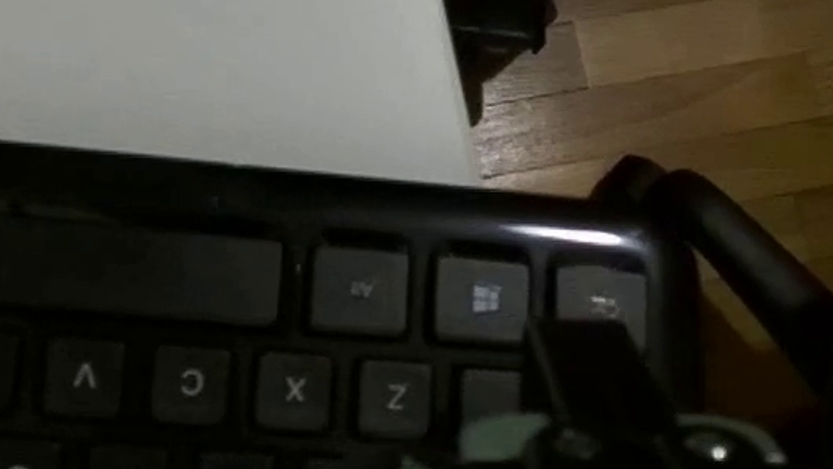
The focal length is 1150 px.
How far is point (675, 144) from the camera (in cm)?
105.2
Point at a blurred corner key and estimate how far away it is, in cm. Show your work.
Position in the image: (602, 294)
Endpoints: (556, 291), (645, 312)
Size in the image = sqrt((645 - 556)^2 + (312 - 291)^2) = 91 px
Real size: about 1.9 cm
Distance = focal length * real size / size in the image = 1150 * 1.9 / 91 = 24.0 cm
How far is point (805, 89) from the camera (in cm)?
107.5
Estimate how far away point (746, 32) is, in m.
1.073
